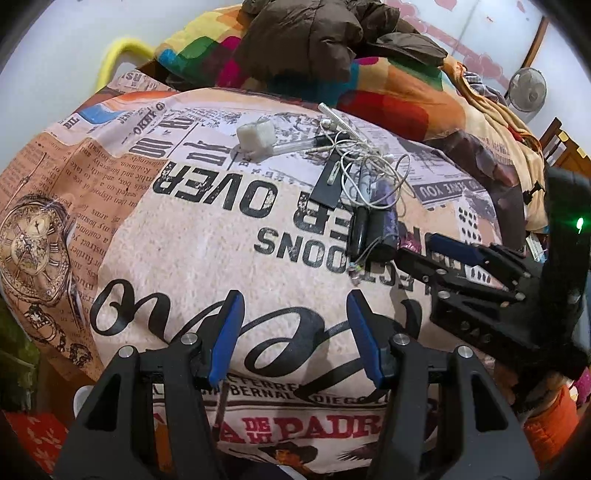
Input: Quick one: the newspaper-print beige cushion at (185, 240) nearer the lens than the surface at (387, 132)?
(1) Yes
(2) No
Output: 1
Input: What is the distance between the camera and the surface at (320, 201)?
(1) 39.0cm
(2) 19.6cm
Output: 2
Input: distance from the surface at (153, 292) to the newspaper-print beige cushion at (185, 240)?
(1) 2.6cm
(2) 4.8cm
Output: 2
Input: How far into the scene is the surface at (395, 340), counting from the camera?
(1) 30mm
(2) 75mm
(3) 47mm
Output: 2
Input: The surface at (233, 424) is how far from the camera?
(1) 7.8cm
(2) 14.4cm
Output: 2
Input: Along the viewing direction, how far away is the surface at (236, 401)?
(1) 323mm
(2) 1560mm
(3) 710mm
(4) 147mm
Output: 4
